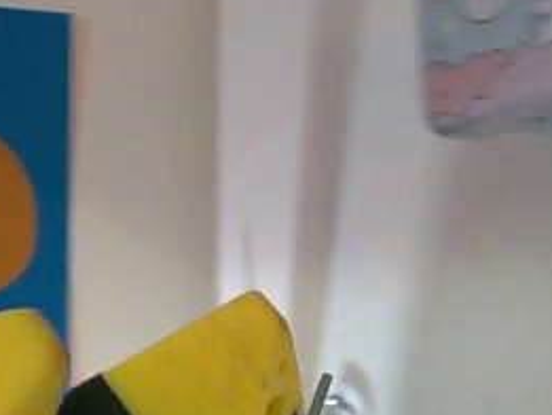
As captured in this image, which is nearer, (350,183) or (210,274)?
(350,183)

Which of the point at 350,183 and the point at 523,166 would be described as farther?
the point at 350,183

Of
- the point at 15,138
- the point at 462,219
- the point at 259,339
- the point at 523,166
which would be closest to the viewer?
the point at 259,339

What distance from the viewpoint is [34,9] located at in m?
0.77

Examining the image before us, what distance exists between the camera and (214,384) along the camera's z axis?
216 mm

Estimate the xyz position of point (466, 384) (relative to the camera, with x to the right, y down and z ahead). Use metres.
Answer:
(0.085, 0.079, 0.370)

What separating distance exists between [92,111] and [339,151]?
0.35m

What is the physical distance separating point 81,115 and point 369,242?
15.80 inches

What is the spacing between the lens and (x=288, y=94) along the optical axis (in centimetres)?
59.7

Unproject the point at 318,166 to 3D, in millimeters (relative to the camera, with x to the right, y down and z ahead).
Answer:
(27, -26, 540)

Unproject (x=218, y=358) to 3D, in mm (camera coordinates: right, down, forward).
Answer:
(-15, 40, 216)

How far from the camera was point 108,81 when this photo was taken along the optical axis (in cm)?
78.8

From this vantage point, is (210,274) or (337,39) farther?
(210,274)

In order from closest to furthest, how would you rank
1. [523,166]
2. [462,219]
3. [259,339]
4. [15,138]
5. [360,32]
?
[259,339], [523,166], [462,219], [360,32], [15,138]

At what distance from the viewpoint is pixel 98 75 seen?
78.5 cm

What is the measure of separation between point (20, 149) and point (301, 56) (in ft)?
1.03

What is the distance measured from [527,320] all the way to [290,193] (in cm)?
27.5

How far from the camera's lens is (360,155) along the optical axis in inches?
18.98

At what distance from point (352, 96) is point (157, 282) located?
0.36 meters

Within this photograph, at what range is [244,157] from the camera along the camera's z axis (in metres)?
0.69

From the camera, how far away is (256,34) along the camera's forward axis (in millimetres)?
671

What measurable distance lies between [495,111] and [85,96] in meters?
0.60

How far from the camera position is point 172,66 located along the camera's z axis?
81.0 centimetres
